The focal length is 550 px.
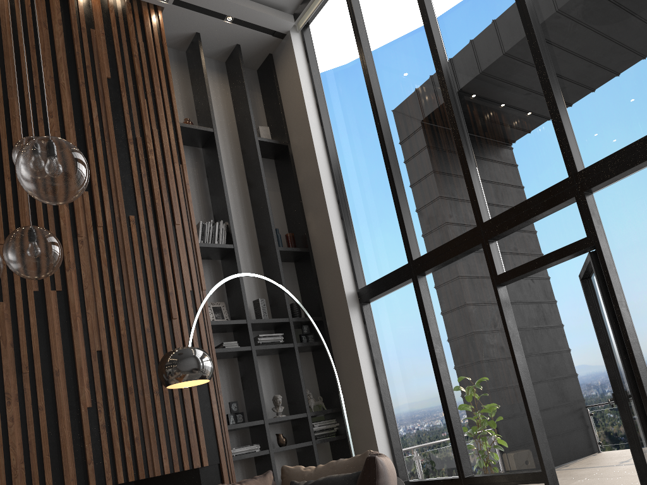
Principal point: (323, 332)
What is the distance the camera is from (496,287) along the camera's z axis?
4540mm

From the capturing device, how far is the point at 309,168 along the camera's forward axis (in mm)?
6302

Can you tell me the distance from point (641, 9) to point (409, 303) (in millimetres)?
2899

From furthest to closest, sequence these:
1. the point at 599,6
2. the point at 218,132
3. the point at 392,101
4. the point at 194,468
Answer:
the point at 218,132, the point at 392,101, the point at 194,468, the point at 599,6

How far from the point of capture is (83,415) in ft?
14.2

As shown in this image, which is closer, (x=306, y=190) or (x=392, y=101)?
(x=392, y=101)

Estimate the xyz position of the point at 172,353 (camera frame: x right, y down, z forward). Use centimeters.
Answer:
(-86, 12, 314)

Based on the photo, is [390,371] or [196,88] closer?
[390,371]

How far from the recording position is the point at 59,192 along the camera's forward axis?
1912 mm

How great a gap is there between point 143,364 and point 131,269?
852mm

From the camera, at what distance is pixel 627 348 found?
372 cm

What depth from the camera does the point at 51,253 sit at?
2.41 m

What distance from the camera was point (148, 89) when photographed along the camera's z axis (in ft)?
18.0

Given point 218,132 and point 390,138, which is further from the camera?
point 218,132

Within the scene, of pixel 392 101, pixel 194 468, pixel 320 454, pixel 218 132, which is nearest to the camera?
pixel 194 468

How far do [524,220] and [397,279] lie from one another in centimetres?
147

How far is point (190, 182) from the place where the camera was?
6.07 m

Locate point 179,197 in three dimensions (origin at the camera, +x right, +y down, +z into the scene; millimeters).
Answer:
(-1393, -1305, 5361)

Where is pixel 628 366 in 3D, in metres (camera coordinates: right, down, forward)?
(2.10, 0.23, 3.81)

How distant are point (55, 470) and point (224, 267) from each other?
2676 millimetres

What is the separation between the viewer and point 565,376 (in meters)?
8.81

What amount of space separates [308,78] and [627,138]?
3.87 m

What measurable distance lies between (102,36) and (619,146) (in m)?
4.73
